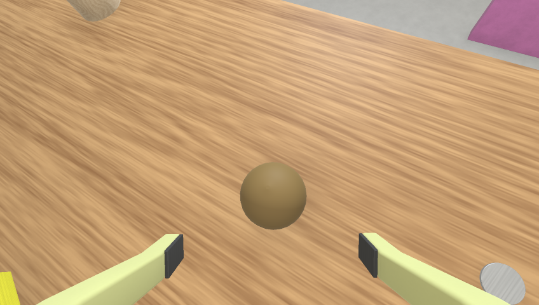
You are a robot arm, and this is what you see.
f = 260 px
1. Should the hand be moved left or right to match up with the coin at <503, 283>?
right
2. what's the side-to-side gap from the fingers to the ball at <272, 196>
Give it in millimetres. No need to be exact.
1 to the right
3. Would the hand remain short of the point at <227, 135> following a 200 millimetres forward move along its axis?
no
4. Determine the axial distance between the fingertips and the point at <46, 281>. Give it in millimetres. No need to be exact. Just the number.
44
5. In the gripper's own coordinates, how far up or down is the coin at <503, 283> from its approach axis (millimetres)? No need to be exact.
22 down
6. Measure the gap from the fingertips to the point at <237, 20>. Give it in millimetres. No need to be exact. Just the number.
222
